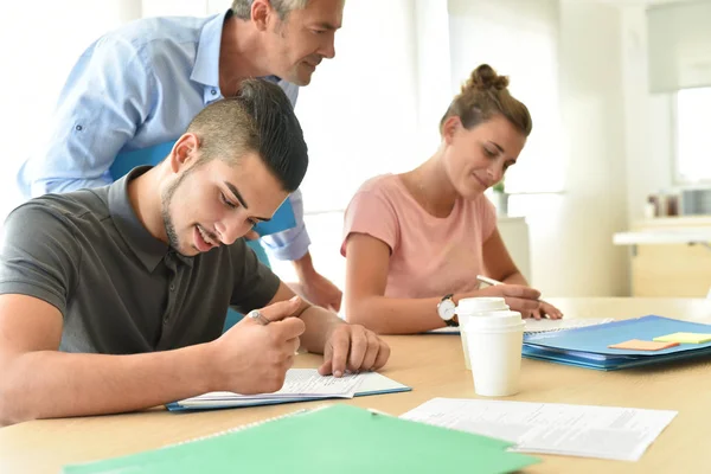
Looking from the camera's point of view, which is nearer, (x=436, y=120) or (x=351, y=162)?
(x=351, y=162)

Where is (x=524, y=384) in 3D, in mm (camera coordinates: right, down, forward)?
(237, 207, 1157)

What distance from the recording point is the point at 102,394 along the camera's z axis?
3.38 feet

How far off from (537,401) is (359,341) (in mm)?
363

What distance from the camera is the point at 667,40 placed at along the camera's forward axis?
22.0 feet

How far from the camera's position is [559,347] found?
1319mm

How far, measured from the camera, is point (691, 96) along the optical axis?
6.97 m

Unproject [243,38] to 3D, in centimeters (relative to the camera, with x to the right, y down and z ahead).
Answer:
(-26, -45, 188)

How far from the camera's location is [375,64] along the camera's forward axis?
15.1ft

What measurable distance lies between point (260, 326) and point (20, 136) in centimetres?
177

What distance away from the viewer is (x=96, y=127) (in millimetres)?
1659

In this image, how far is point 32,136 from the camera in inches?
100

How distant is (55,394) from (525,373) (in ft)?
2.18

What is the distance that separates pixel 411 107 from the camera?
197 inches

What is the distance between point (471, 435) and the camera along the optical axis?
0.82 m

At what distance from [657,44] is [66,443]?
6.73m

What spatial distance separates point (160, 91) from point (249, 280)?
45 cm

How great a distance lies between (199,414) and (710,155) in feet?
22.0

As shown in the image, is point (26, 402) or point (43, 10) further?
point (43, 10)

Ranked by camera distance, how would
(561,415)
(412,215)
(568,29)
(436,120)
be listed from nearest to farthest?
(561,415) → (412,215) → (436,120) → (568,29)

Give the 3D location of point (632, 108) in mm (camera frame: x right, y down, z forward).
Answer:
(2390, -1111, 7109)

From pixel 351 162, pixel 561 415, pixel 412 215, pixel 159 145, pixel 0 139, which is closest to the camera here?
pixel 561 415

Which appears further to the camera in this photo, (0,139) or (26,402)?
(0,139)
